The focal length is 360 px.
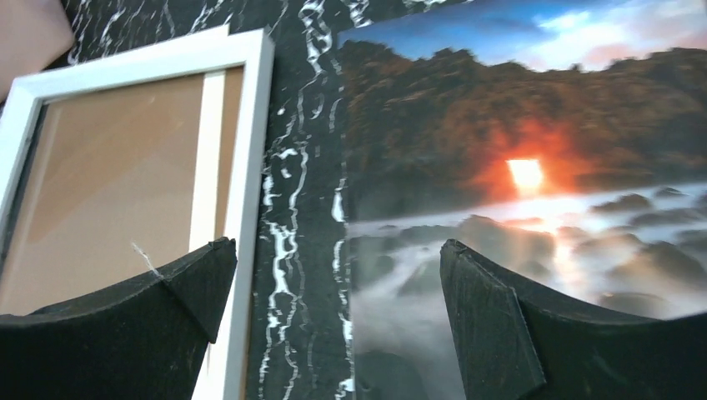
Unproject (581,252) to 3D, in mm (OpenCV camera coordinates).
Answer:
(164, 35, 258)

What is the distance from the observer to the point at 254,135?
33.8cm

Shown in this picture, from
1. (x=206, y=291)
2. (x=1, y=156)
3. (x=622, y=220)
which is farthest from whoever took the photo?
(x=1, y=156)

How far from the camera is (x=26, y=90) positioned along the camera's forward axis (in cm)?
44.6

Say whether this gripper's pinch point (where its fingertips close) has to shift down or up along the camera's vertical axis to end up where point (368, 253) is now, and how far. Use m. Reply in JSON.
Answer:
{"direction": "down", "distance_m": 0.023}

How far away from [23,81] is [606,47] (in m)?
0.639

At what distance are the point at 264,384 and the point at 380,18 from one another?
0.354 metres

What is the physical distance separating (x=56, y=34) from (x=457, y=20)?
1.600ft

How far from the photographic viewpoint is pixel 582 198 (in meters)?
0.268

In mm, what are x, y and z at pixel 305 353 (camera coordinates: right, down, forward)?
(-39, 120, 287)

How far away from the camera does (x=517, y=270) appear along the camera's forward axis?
0.871 ft

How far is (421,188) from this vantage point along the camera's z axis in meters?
0.302

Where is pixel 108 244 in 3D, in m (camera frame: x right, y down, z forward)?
(-0.251, 0.042, 0.366)

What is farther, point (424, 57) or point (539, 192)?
point (424, 57)

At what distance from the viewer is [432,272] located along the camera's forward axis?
0.281 metres

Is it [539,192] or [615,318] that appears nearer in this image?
[615,318]

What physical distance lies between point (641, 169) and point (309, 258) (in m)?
0.264

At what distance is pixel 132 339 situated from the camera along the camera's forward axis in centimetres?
7.9

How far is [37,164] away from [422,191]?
458mm

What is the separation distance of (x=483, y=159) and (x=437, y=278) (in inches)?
4.10

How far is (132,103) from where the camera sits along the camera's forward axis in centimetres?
41.6

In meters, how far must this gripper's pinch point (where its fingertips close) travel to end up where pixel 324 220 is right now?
0.168

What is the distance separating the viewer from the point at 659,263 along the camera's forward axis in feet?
0.800

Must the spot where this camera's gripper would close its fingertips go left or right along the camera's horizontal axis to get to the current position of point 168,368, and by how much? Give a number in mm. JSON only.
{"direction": "left", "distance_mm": 41}

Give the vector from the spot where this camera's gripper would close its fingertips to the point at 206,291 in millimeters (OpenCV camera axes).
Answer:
(-41, 11, -30)

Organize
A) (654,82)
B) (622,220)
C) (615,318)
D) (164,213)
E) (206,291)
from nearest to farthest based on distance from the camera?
(615,318) → (206,291) → (622,220) → (654,82) → (164,213)

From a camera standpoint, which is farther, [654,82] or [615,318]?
[654,82]
